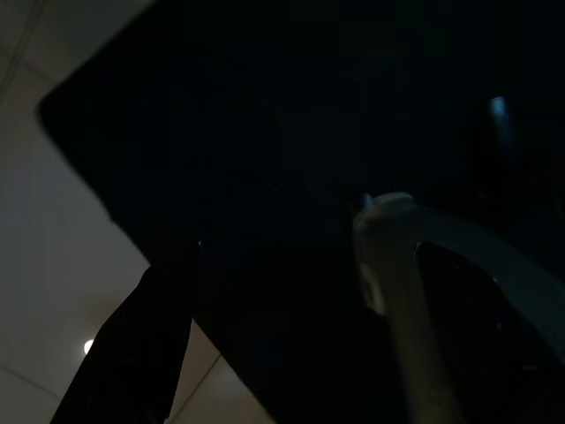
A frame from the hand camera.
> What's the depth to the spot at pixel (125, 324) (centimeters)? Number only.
7.0
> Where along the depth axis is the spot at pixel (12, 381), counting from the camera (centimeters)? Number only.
99.3
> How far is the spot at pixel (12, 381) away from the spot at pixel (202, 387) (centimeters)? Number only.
58.2
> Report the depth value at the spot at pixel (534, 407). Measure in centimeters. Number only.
6.4
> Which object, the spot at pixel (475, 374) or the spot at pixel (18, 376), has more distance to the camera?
spot at pixel (18, 376)
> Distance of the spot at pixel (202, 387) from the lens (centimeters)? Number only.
88.0
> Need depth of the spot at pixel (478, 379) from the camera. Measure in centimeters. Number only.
7.4
